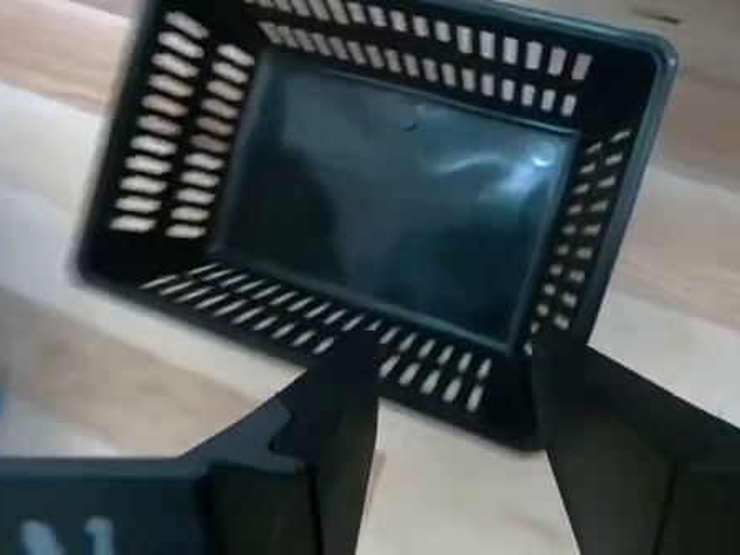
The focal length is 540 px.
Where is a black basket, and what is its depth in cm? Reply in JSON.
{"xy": [384, 132], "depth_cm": 20.7}
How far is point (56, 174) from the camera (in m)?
0.245
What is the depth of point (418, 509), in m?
0.203
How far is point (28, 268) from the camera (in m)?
0.248
